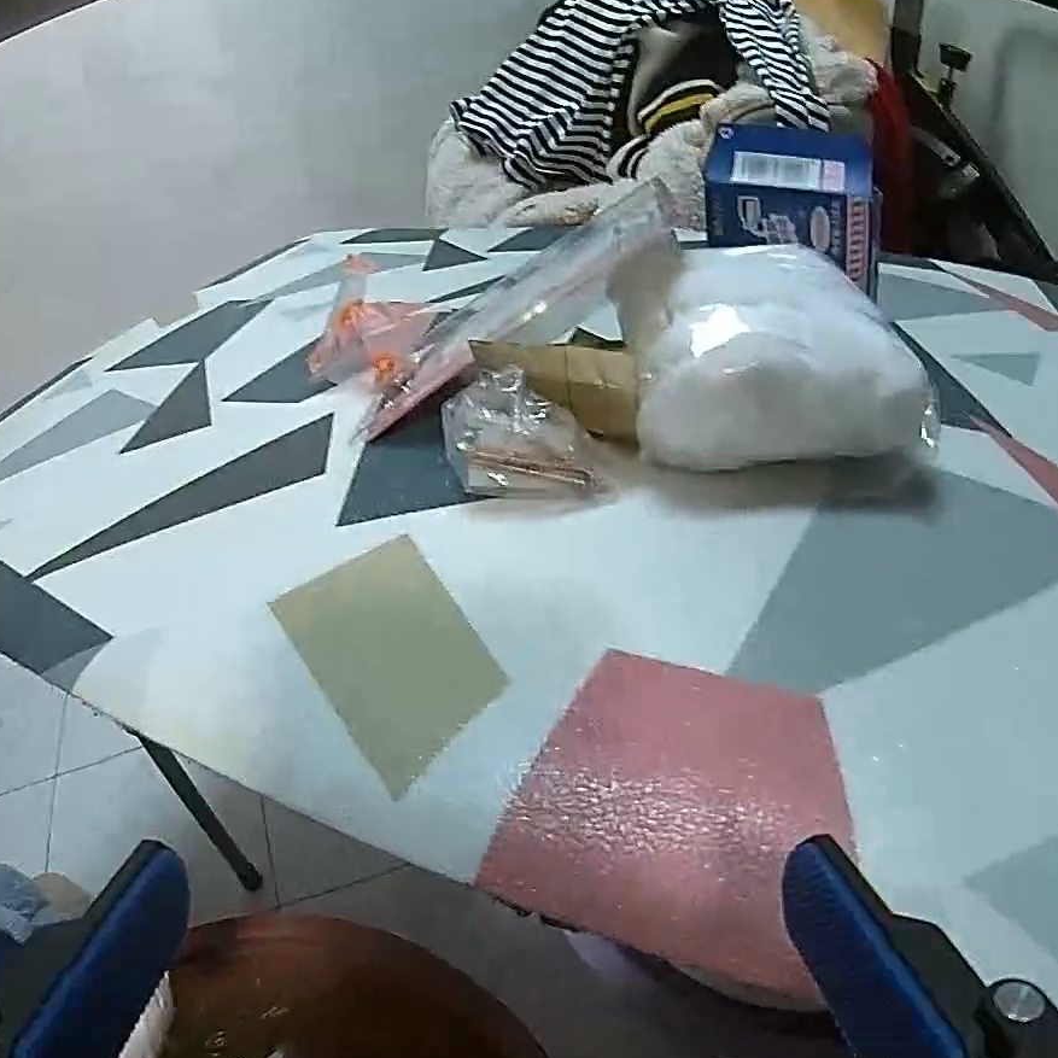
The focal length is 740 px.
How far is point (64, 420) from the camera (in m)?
0.424
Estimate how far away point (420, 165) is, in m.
1.059
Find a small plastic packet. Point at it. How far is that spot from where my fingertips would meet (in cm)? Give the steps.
Where the fingertips would meet: at (495, 846), depth ≈ 12.9 cm
Small plastic packet: at (516, 436), depth ≈ 23.0 cm
Ahead = object depth − fingertip depth = 23.0 − 12.9 = 10.1 cm
Right of the fingertips ≈ 0.8 cm
Down from the fingertips ≈ -10.2 cm
Distance = √(ahead² + right² + down²) = √(10.1² + 0.8² + (-10.2)²) = 14.4 cm
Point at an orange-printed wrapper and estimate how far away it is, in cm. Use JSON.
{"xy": [385, 345], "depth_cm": 32.1}
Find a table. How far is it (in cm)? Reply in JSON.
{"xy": [730, 618], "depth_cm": 18.7}
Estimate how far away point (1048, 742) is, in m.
0.137
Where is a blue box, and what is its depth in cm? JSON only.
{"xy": [789, 188], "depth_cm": 26.4}
